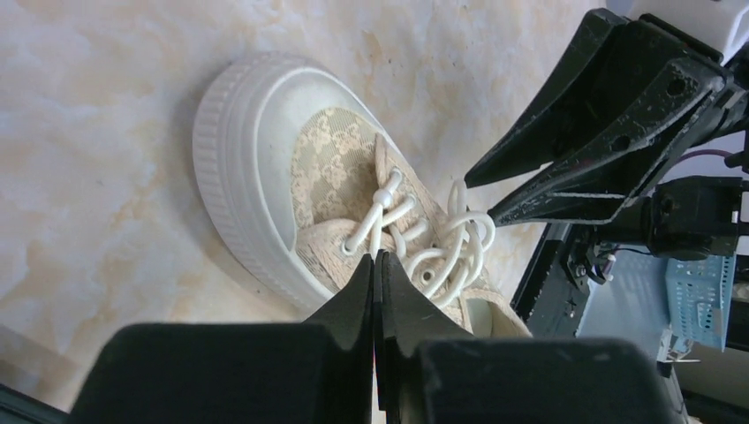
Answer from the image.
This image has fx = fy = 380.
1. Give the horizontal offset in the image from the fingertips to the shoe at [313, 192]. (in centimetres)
3.3 centimetres to the left
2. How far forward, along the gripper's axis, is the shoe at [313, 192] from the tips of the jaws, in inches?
1.8 inches
